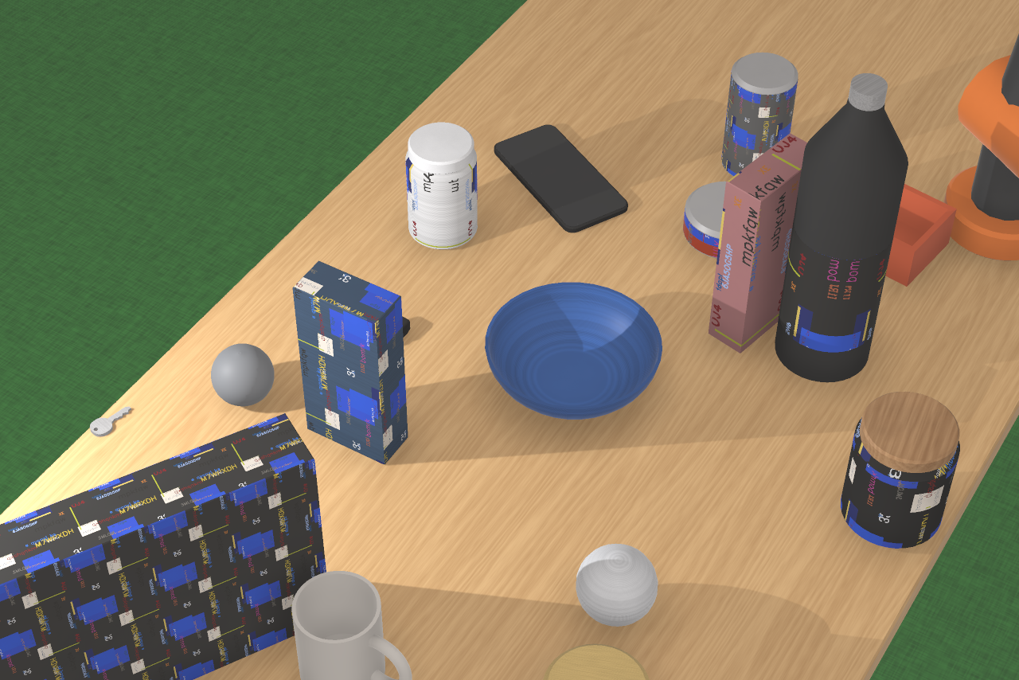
The camera is separated from the mug at x=342, y=618 by 151 centimetres.
Along the camera's viewing axis, the key at x=107, y=424 is 168 centimetres out.
The mug at x=342, y=618 and the jar at x=900, y=470 are 47 centimetres apart.
